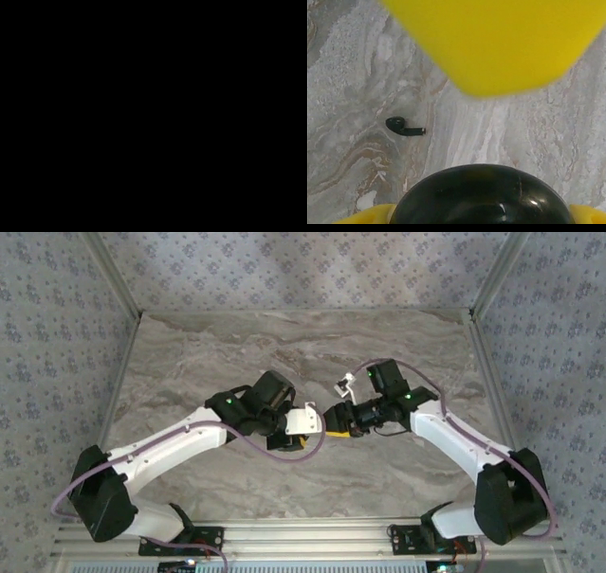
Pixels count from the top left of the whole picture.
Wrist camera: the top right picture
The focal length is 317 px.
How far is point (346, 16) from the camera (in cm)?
28.9
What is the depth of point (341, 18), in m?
0.29
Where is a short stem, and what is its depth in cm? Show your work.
Pixel: (404, 127)
Opposite edges: (387, 119), (420, 135)
Span in the image = √((420 − 387)² + (135 − 119)²) = 37 px
Real span ≈ 3.1 cm
Depth = focal length × real span ÷ span in the image = 317 × 3.1 ÷ 37 = 26.6 cm
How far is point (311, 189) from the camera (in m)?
0.28
